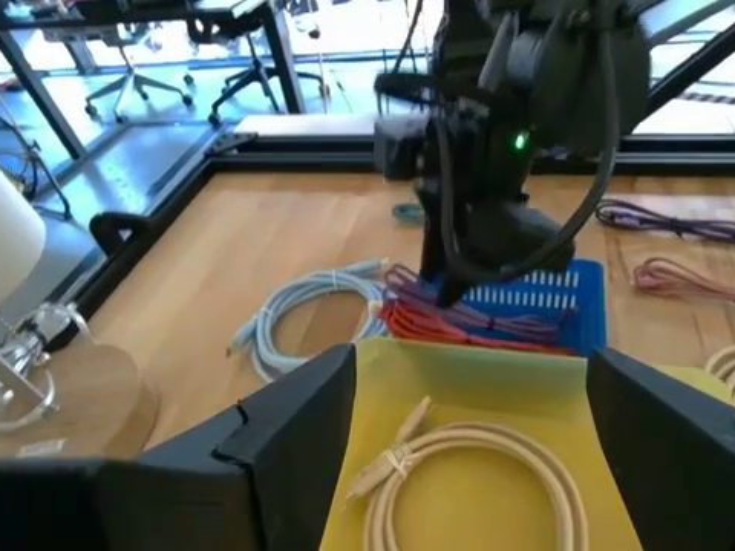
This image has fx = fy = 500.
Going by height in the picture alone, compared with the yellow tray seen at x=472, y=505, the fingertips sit higher.
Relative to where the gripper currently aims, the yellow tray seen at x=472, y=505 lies 2.2 centimetres to the right and 20.5 centimetres down.
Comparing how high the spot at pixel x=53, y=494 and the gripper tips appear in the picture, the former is lower.
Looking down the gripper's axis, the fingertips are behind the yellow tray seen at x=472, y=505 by 16.9 centimetres.
